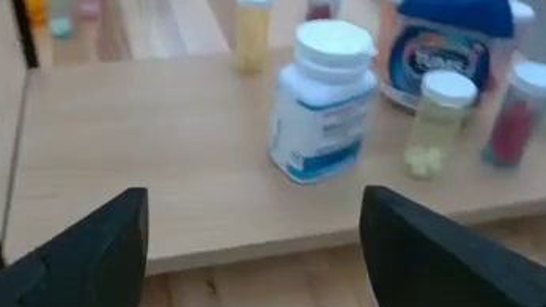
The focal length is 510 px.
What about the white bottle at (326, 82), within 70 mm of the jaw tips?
nope
